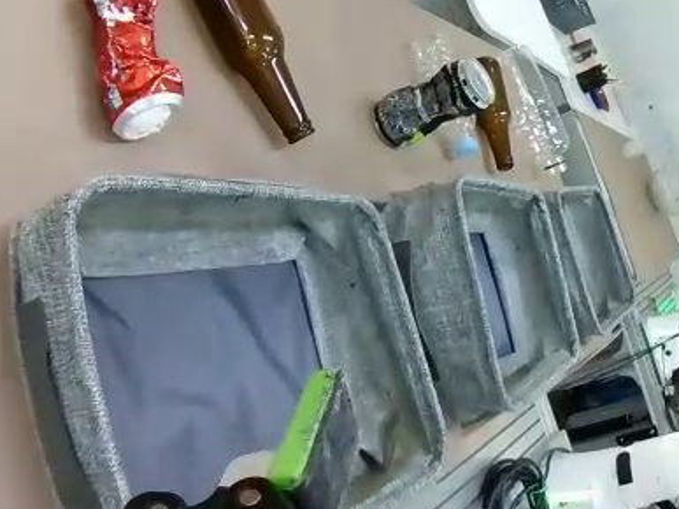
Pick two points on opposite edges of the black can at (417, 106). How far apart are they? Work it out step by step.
Actual size ≈ 13.4 cm
Opposite edges: (375, 125), (488, 77)
Apparent size = √((488 − 375)² + (125 − 77)²) = 123 px
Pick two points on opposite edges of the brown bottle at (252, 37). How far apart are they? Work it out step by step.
Actual size ≈ 5.2 cm
Opposite edges: (223, 54), (277, 25)
Apparent size = √((277 − 223)² + (54 − 25)²) = 61 px
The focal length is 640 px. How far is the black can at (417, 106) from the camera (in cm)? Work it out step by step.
Depth = focal length × actual size / apparent size = 640 × 13.4 / 123 = 69.7 cm
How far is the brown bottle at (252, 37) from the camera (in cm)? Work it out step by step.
Depth = focal length × actual size / apparent size = 640 × 5.2 / 61 = 54.6 cm
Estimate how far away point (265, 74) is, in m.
0.512
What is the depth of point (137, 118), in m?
0.389
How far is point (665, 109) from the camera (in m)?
3.271
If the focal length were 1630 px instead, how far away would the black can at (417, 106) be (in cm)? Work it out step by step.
Depth = focal length × actual size / apparent size = 1630 × 13.4 / 123 = 177.6 cm
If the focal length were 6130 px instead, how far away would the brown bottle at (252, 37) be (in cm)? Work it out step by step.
Depth = focal length × actual size / apparent size = 6130 × 5.2 / 61 = 522.6 cm
